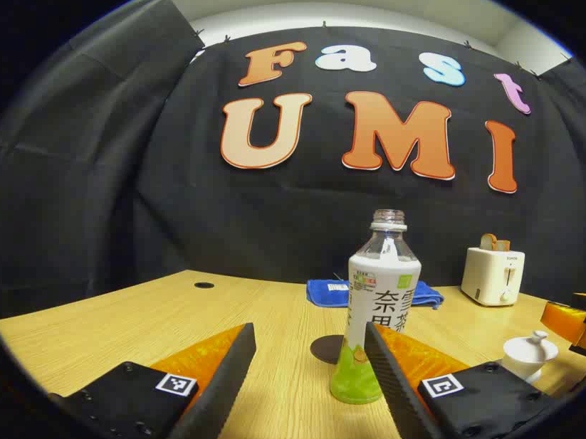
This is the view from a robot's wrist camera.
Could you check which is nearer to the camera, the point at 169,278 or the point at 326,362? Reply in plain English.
The point at 326,362 sits closer.
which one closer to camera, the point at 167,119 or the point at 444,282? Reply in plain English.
The nearer one is the point at 444,282.
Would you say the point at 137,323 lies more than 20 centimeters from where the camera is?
Yes
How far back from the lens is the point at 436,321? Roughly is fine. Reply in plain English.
It's 34 centimeters away.
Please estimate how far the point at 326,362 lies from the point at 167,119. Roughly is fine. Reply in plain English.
Around 92 centimeters.
